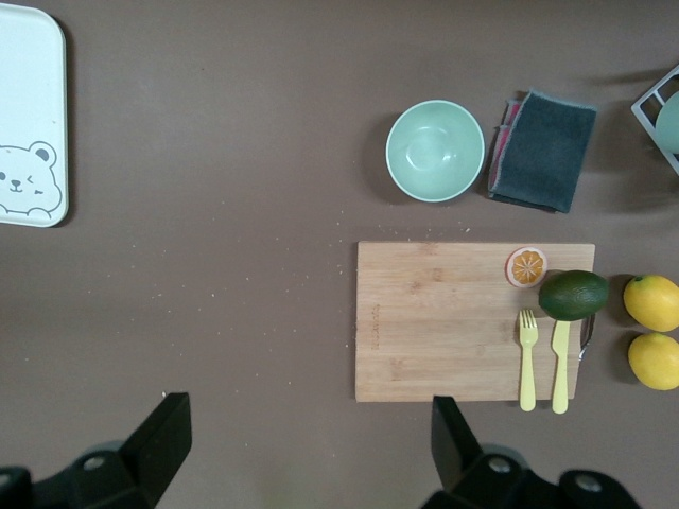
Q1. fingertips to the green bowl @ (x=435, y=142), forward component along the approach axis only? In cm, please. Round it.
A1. The green bowl @ (x=435, y=142) is 38 cm ahead.

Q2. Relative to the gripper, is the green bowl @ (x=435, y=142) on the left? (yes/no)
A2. No.

